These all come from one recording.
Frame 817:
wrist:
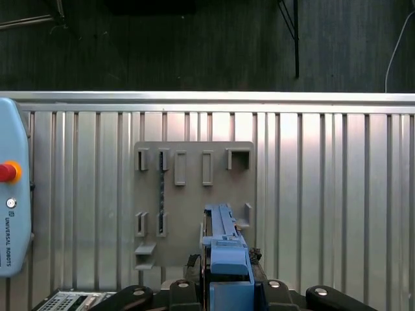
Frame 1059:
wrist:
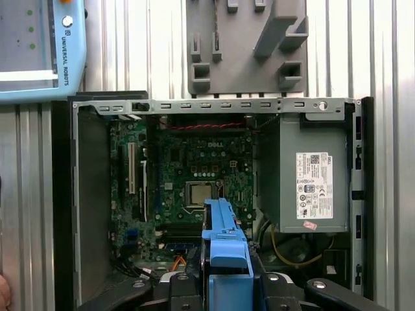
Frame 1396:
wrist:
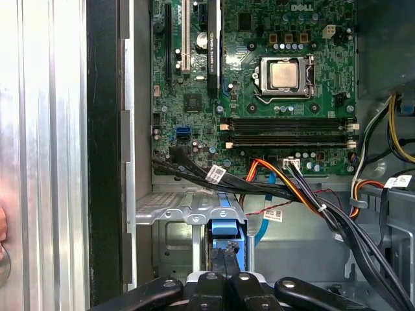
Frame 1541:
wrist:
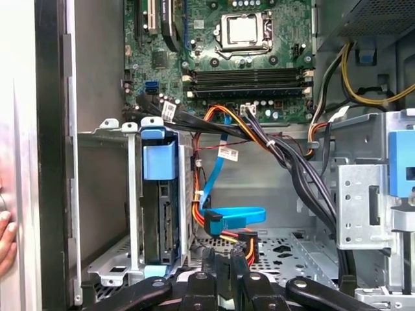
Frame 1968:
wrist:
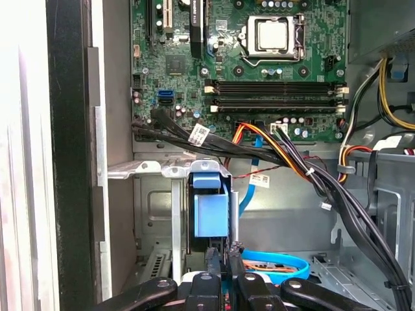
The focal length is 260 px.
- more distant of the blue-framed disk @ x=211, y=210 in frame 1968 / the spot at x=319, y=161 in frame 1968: spot at x=319, y=161 in frame 1968
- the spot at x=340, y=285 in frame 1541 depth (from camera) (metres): 0.180
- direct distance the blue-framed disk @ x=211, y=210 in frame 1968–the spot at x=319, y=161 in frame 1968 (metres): 0.206
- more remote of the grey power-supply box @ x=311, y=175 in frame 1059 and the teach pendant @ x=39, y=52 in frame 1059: teach pendant
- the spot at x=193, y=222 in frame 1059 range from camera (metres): 0.440
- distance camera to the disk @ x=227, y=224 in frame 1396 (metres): 0.167
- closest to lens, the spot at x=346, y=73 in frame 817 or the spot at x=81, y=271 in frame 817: spot at x=81, y=271 in frame 817
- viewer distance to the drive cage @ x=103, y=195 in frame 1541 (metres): 0.279
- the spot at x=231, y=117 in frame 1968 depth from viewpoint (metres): 0.292
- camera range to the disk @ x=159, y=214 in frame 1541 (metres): 0.202
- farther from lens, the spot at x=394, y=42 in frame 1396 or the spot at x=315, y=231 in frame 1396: spot at x=315, y=231 in frame 1396
